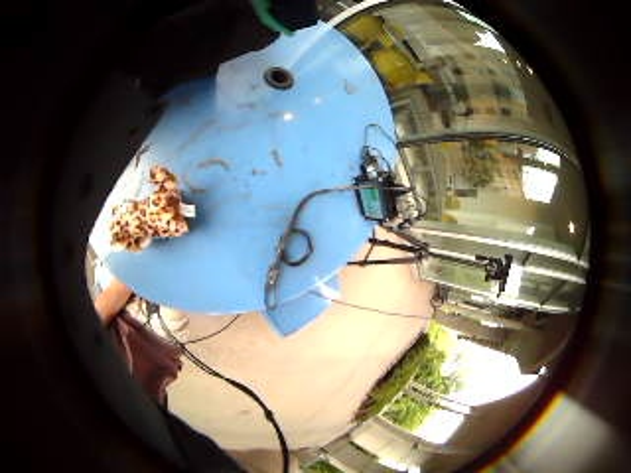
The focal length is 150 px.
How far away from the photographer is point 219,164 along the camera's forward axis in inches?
8.64

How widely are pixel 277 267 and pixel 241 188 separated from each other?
169mm

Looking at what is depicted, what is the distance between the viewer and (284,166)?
0.942 feet

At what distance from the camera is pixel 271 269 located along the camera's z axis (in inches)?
11.51

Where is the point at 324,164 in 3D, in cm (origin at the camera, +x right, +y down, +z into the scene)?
(1.0, -15.1, 33.7)

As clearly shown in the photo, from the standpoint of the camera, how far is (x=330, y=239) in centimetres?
37.5

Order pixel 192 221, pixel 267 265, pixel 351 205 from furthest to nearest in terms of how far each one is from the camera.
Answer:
pixel 351 205 > pixel 267 265 > pixel 192 221

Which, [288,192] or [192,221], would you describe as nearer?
[192,221]

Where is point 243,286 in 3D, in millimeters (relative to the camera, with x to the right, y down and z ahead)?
(-155, 119, 268)

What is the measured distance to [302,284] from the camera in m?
0.346

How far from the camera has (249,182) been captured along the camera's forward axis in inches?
10.01

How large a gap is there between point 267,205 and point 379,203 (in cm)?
26.4

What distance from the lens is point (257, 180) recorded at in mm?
262

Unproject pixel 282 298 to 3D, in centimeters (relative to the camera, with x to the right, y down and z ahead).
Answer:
(-8.7, 16.5, 32.0)

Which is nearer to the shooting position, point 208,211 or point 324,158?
point 208,211

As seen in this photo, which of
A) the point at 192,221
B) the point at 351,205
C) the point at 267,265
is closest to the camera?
the point at 192,221

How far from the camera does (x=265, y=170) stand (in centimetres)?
26.7

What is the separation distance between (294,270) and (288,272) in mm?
15

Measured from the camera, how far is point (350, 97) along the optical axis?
352 millimetres

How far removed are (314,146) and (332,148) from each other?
0.170ft

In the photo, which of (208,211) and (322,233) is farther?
(322,233)

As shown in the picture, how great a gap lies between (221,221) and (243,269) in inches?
3.95

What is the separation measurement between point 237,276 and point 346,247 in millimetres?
280
